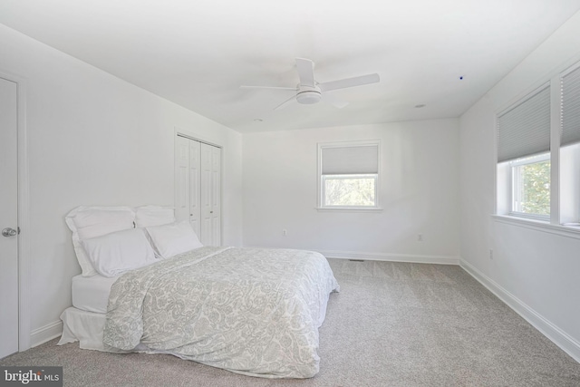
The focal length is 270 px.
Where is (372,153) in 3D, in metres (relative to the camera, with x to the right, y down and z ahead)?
(1.49, -0.72, 4.90)

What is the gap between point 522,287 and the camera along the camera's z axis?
104 inches

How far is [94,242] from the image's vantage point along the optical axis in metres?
2.31

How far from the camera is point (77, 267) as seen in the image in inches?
99.3

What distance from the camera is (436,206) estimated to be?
4613 millimetres

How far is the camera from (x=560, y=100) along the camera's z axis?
2119mm

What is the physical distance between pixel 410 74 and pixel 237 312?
9.23 feet

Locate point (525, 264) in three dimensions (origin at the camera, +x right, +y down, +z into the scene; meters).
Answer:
(2.27, 0.68, 2.61)

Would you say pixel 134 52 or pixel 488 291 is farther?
pixel 488 291

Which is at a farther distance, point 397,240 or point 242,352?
point 397,240

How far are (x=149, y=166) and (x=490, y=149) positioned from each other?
165 inches

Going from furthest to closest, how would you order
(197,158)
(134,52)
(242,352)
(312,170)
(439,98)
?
(312,170) → (197,158) → (439,98) → (134,52) → (242,352)

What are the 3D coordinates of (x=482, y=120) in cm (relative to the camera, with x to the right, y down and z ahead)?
(253, -96, 355)

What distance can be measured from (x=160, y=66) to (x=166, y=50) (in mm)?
350

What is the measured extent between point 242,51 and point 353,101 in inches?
72.7

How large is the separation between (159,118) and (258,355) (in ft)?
9.90

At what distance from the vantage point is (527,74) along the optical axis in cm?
252

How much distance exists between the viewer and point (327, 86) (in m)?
2.56

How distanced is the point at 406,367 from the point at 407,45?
2505 millimetres

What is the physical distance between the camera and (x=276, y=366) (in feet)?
5.87

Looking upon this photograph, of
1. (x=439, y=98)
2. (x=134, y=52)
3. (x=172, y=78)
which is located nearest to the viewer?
(x=134, y=52)

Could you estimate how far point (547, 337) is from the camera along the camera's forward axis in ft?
7.29
